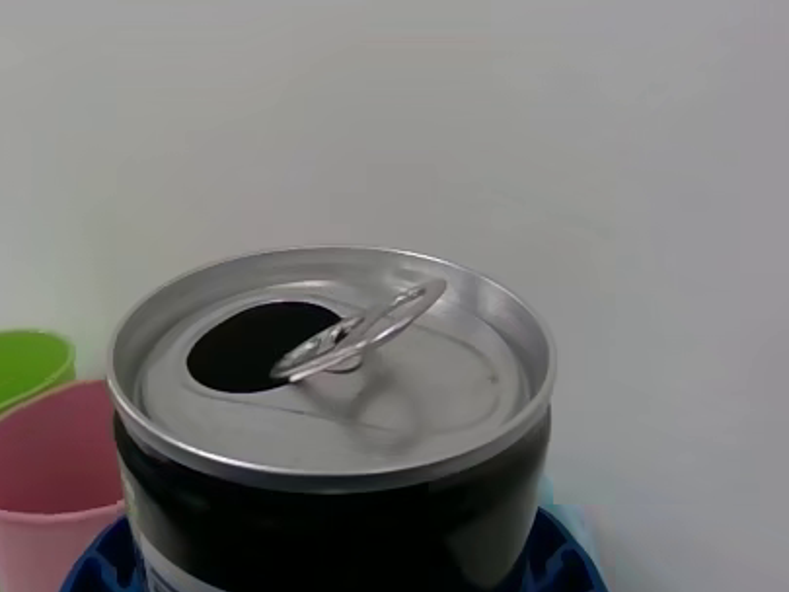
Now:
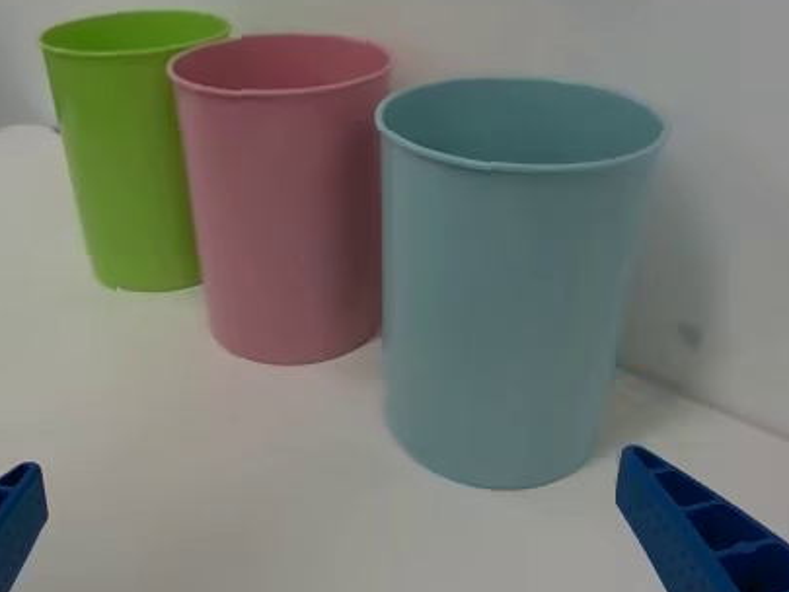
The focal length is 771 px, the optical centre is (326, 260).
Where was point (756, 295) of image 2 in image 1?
out of view
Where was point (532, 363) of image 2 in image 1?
out of view
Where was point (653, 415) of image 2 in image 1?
out of view
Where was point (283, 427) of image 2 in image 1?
out of view
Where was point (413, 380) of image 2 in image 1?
out of view
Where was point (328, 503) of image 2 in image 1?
out of view
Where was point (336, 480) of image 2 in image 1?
out of view
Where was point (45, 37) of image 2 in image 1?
out of view
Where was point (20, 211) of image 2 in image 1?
out of view
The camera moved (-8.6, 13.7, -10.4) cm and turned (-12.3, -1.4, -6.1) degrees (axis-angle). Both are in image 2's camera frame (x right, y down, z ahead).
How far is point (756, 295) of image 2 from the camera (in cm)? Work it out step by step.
In image 1: out of view, so can't triangulate
Depth by eye ≈ 50.3 cm
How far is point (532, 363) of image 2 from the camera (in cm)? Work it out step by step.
In image 1: out of view, so can't triangulate
Depth by eye ≈ 43.5 cm
